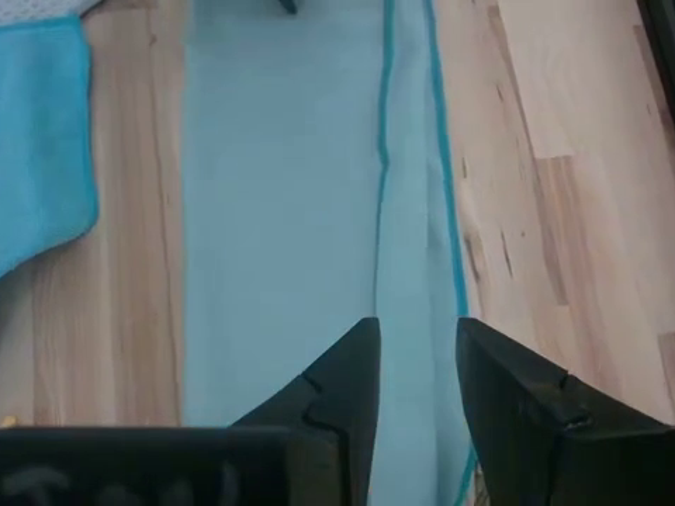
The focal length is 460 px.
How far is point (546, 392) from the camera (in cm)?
6.8
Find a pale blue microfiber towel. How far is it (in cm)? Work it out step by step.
Pixel: (321, 224)
Opposite edges: (186, 253), (459, 252)
Apparent span = sqrt((459 - 186)^2 + (253 - 252)^2) = 273 px
True span: about 16.0 cm
Depth = focal length * true span / apparent span = 460 * 16.0 / 273 = 27.0 cm
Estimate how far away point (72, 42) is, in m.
0.28
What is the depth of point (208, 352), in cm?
25.5
